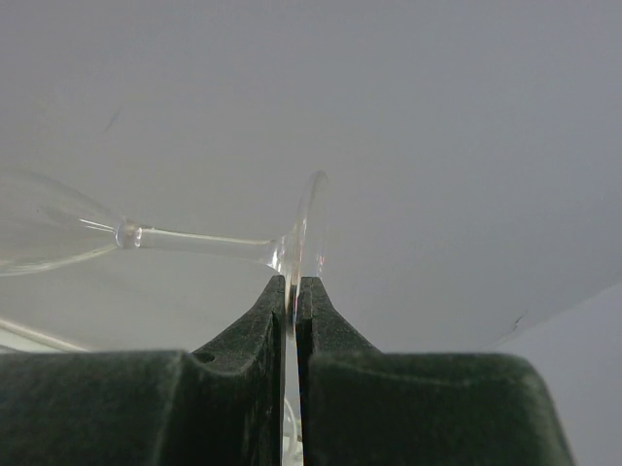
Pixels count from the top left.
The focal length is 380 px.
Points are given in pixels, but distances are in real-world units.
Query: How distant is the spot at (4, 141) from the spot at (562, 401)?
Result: approximately 63.5 cm
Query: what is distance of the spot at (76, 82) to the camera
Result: approximately 28.9 cm
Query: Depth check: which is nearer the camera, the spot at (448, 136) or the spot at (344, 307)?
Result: the spot at (448, 136)
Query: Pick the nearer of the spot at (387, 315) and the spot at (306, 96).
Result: the spot at (306, 96)
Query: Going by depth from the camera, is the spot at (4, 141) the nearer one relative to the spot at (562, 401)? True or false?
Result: true
